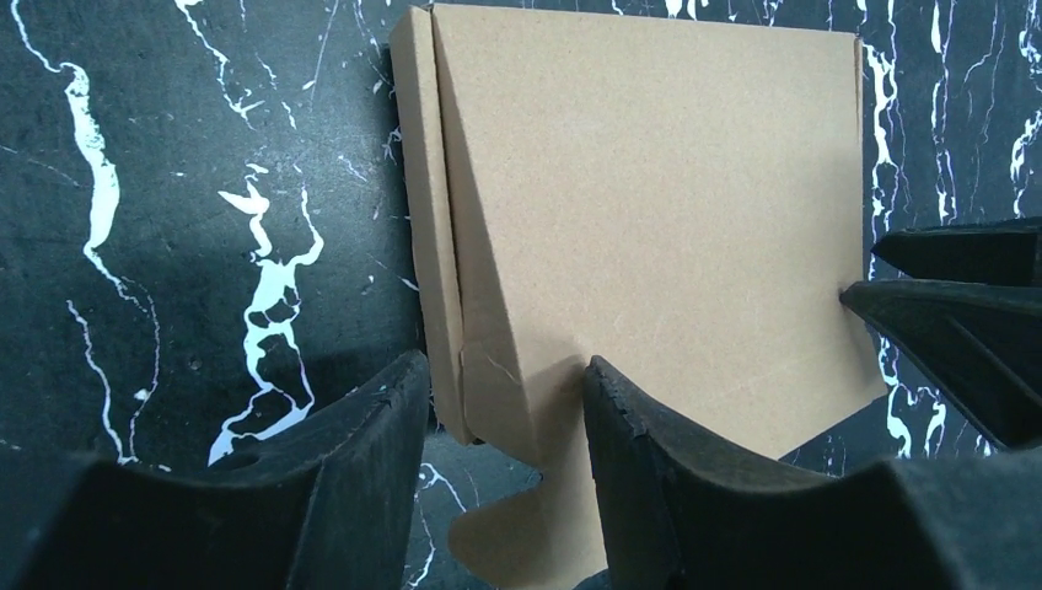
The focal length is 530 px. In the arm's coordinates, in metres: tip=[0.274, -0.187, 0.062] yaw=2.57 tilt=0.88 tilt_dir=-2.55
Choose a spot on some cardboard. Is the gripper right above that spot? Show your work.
Cardboard: pixel (634, 146)
Where the gripper would land: (503, 363)
Offset right in the picture ≈ 0.048 m
Offset up in the picture ≈ 0.064 m
Picture right, in the arm's axes = (cos(yaw), sin(yaw)) = (cos(2.57), sin(2.57)) = (-0.841, 0.541)
Picture up, in the arm's axes = (-sin(yaw), cos(yaw)) = (-0.541, -0.841)
Move = offset right × picture right + offset up × picture up = 0.048 × (-0.841, 0.541) + 0.064 × (-0.541, -0.841) = (-0.075, -0.028) m
Target = tip + move = (0.274, -0.187) + (-0.075, -0.028) = (0.199, -0.215) m
Length of the move = √((-0.075)² + (-0.028)²) = 0.080 m
Lined up (within 0.02 m)? 0.080 ≥ 0.02, so no
